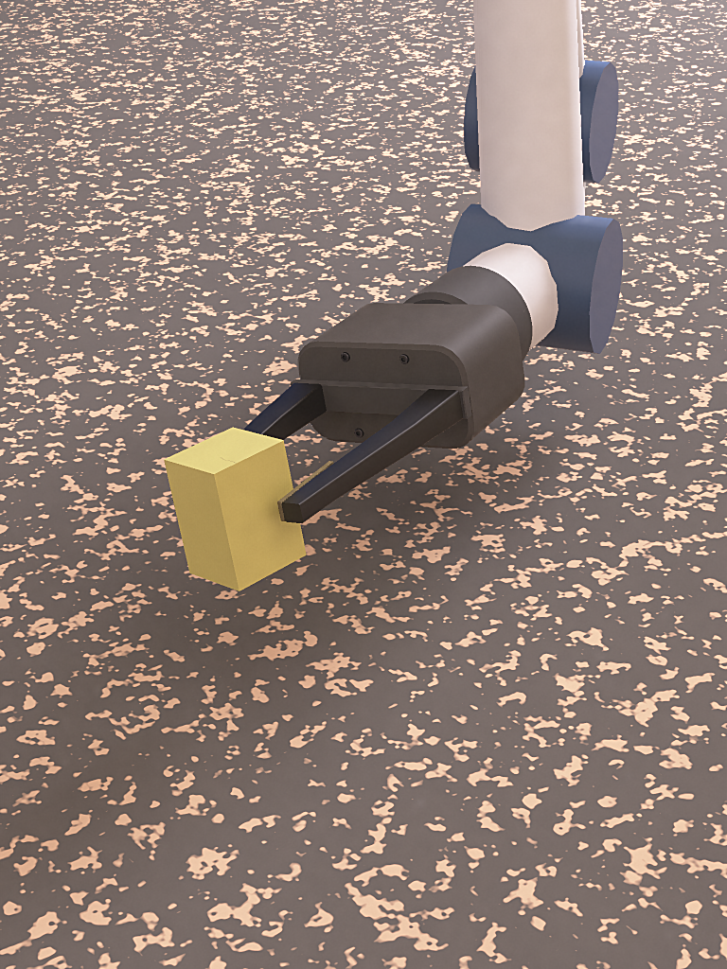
The camera sees the block at <234, 507> at a depth of 0.743 m.
In this photo, of the point at <594, 99> and the point at <502, 636>, the one closer to the camera is the point at <502, 636>.
Between the point at <55, 303> and the point at <618, 960>, the greater distance from the camera belongs to the point at <55, 303>.
